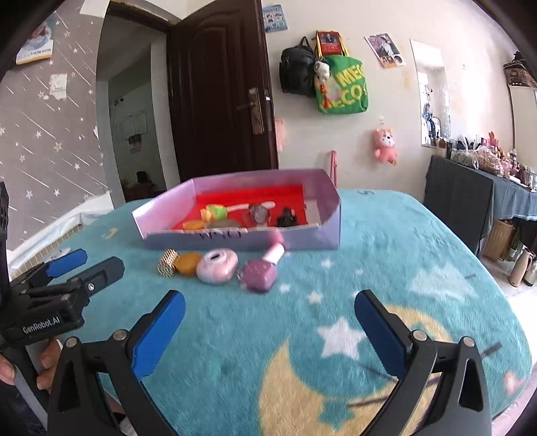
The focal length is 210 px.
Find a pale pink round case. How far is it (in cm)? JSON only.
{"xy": [217, 265], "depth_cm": 21.8}
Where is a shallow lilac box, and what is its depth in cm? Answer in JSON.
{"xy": [235, 241], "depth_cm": 26.8}
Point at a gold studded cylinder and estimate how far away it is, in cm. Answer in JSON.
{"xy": [167, 262], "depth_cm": 23.6}
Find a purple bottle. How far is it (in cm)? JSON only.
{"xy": [260, 276], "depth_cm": 20.3}
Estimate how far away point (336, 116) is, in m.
1.126
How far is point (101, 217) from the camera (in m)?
0.552
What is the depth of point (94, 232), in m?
0.426
